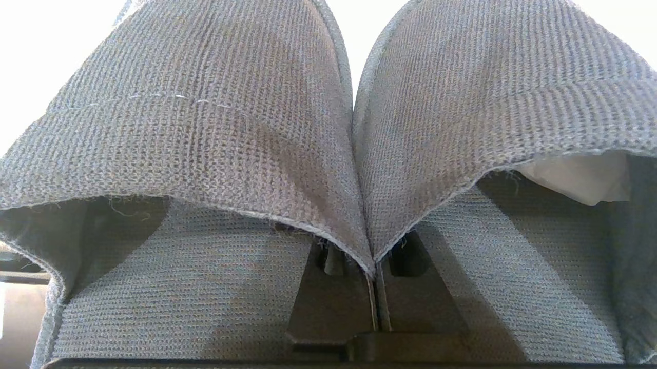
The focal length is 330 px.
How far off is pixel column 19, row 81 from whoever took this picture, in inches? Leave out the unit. 18.4
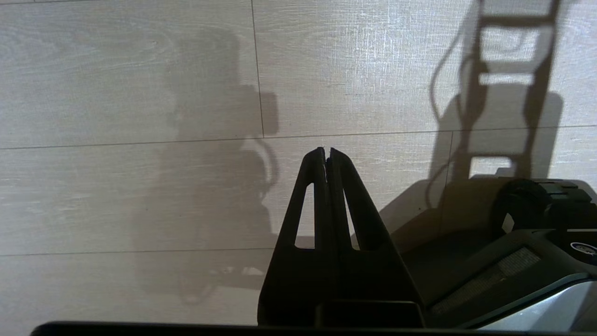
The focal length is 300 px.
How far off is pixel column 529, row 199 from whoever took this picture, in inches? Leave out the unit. 16.1
